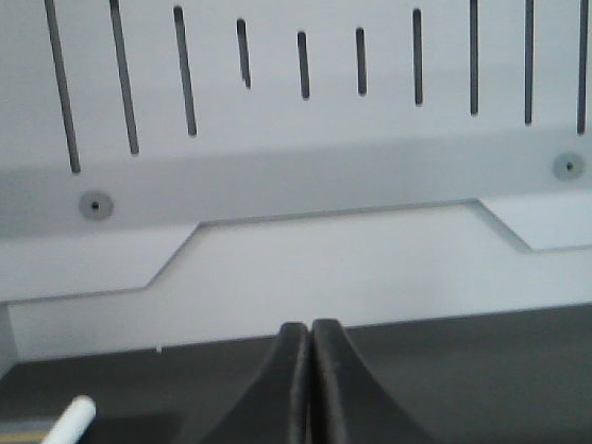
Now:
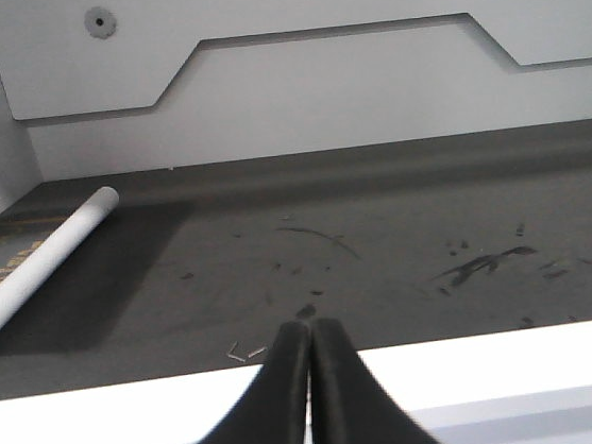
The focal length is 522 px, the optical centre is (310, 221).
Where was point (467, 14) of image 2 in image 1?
[476, 200]
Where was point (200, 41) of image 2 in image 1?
[199, 223]
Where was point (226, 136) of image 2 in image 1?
[222, 316]
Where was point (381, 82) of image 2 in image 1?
[387, 263]
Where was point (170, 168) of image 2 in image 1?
[158, 349]
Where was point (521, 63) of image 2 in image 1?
[534, 247]
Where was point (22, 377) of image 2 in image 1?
out of view
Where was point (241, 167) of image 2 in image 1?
[236, 353]
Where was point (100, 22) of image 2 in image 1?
[96, 207]
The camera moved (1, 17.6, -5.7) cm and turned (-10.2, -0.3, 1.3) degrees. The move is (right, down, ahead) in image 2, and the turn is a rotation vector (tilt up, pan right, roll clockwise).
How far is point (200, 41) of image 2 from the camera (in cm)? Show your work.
In image 1: (199, 223)
Lens distortion: small
Without the rotation = (199, 223) rotated by (10.2, 0.3, -1.3) degrees = (199, 132)
Shift in y = 132 − 41 = 91 px
Pixels from centre = 132 − 221 = -89 px
Depth = (focal length × move down − pixels from centre × move ahead) / shift = (522 × 17.6 − (-89) × (-5.7)) / 91 = (9187.2 − 507.3) / 91 = 8679.9 / 91 = 95.4 cm
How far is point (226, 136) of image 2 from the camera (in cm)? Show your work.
In image 1: (222, 316)
Lens distortion: small
Without the rotation = (222, 316) rotated by (10.2, 0.3, -1.3) degrees = (227, 224)
Shift in y = 224 − 136 = 88 px
Pixels from centre = 224 − 221 = 3 px
Depth = (focal length × move down − pixels from centre × move ahead) / shift = (522 × 17.6 − 3 × (-5.7)) / 88 = (9187.2 − (-17.1)) / 88 = 9204.3 / 88 = 104.6 cm
